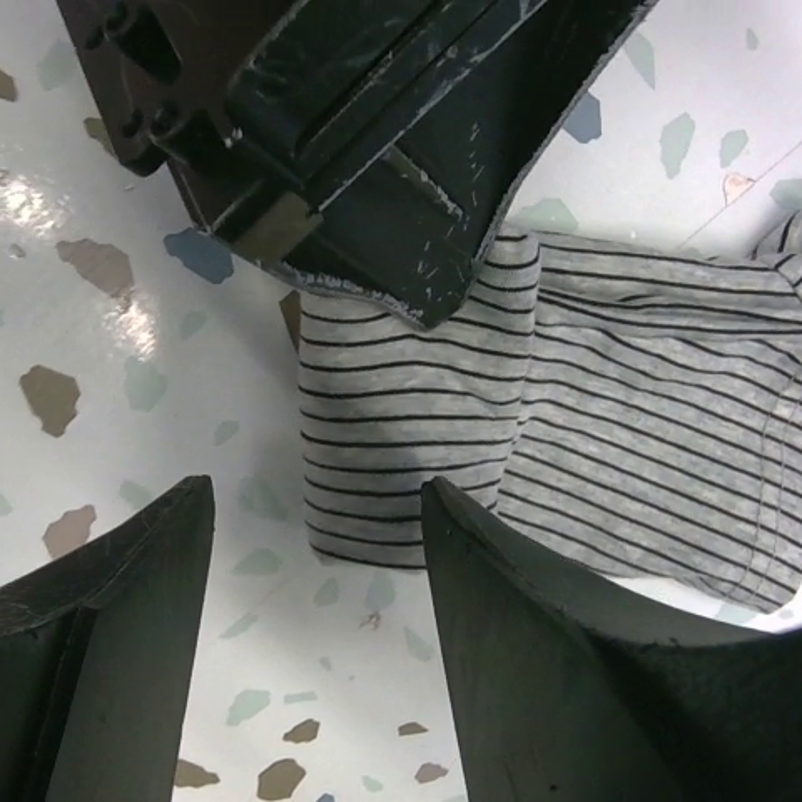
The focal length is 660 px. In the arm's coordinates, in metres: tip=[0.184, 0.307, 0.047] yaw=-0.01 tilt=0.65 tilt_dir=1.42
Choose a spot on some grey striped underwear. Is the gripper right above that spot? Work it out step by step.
Grey striped underwear: at (632, 401)
Going straight down, the gripper lands at: (306, 462)
Gap right in the picture ≈ 0.093 m
Gap up in the picture ≈ 0.012 m
Picture right, in the arm's axes = (cos(yaw), sin(yaw)) = (cos(-0.01), sin(-0.01)) = (1.000, -0.010)
Picture up, in the arm's axes = (-sin(yaw), cos(yaw)) = (0.010, 1.000)
Move = gap right * picture right + gap up * picture up = 0.093 * (1.000, -0.010) + 0.012 * (0.010, 1.000) = (0.093, 0.011) m
New position = tip + move = (0.184, 0.307) + (0.093, 0.011) = (0.277, 0.318) m
Distance to move = sqrt(0.093^2 + 0.011^2) = 0.094 m
Lined up (within 0.02 m)? 0.094 >= 0.02, so no
